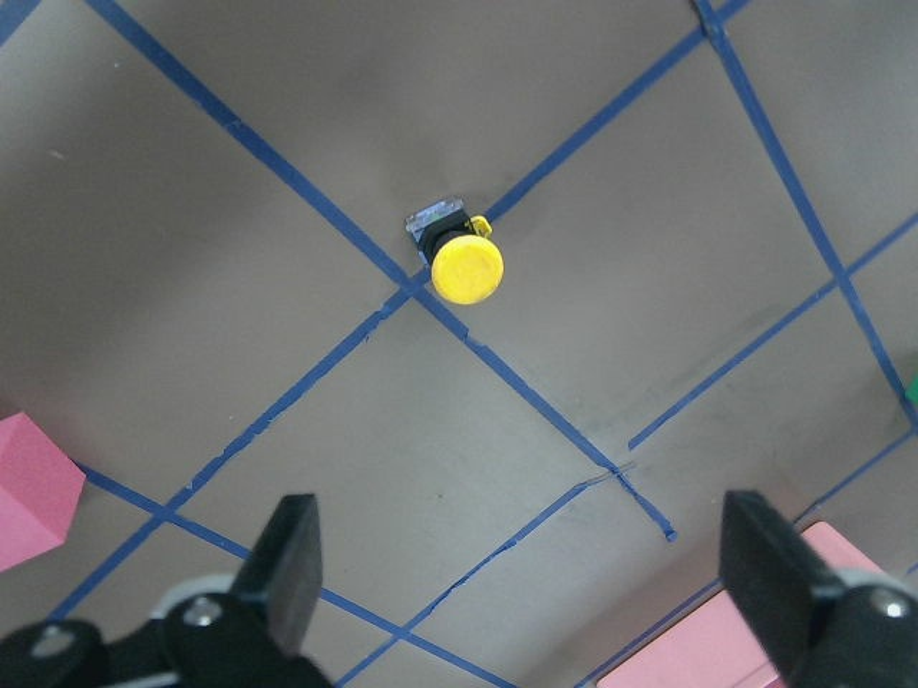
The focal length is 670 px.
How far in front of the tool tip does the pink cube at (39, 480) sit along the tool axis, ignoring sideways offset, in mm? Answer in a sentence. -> The fingertips would draw level with the pink cube at (39, 480) after a forward move of 207 mm.
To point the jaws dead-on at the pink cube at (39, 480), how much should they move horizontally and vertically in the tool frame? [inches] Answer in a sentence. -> Aligning the claw with the pink cube at (39, 480) in the end effector's frame takes 10.4 in left and 3.4 in down.
